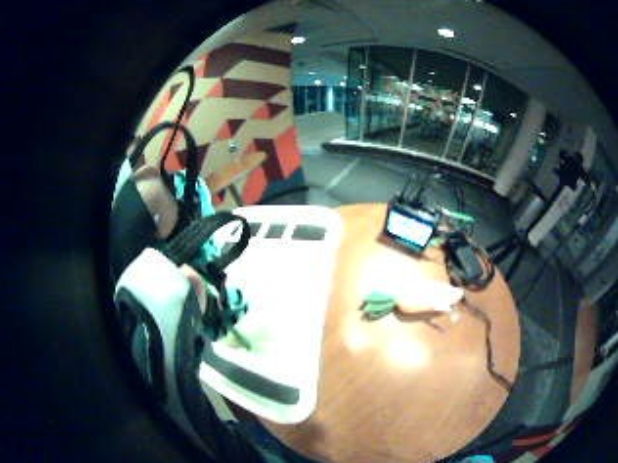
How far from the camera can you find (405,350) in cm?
21.4

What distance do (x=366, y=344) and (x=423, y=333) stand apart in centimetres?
12.4

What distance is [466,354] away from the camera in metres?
0.145

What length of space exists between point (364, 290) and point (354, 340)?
0.117 m

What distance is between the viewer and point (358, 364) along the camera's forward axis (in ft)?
0.740

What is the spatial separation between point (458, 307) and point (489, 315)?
107 millimetres

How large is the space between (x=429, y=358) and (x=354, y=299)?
8.29 inches

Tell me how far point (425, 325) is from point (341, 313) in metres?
0.186

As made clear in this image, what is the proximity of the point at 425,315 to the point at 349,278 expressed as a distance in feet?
0.649

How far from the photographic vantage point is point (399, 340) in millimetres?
232

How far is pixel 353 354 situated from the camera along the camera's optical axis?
0.793 feet

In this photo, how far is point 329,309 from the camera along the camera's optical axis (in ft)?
1.038

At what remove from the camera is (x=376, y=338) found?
0.250 meters

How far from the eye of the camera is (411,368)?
0.185 metres

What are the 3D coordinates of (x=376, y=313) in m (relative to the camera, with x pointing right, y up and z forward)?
(0.122, -0.164, 0.268)

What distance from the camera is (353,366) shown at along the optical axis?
0.742ft

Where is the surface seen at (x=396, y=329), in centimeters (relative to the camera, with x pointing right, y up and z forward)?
(16.1, -20.3, 25.1)

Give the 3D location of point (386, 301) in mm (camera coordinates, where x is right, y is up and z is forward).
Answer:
(145, -143, 271)
